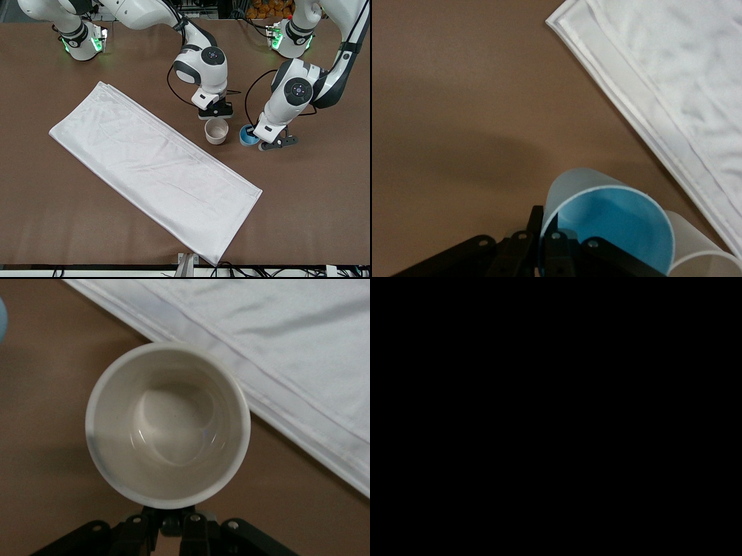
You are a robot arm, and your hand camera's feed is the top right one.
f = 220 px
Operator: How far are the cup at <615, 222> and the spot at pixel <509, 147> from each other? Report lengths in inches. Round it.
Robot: 6 inches
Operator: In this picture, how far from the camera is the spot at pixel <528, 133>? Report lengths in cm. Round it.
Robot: 29 centimetres
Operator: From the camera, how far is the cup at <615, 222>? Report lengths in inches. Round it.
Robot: 8 inches
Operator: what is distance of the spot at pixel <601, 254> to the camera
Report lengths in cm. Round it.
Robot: 10 centimetres
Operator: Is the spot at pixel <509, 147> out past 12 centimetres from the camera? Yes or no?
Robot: yes
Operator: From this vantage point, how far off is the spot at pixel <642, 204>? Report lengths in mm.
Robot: 165 millimetres
